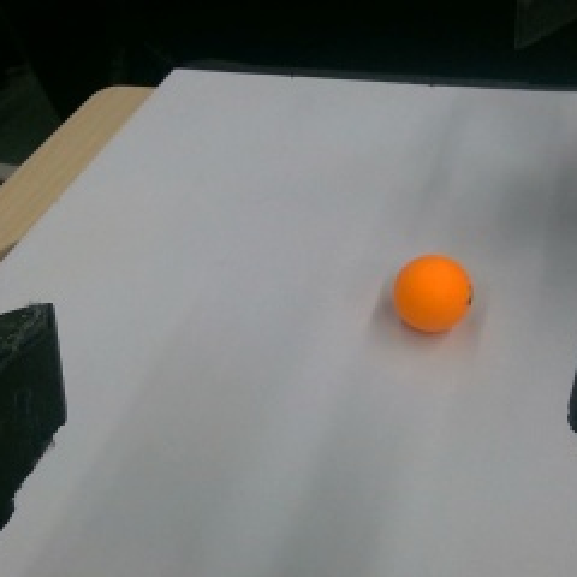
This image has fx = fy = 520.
Side to side, the width of the orange ping-pong ball at (433, 282) is about 39 millimetres.
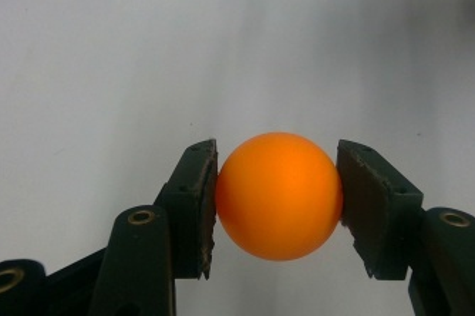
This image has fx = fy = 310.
Side to side, the width of the orange ball at (278, 197) is about 33 millimetres.
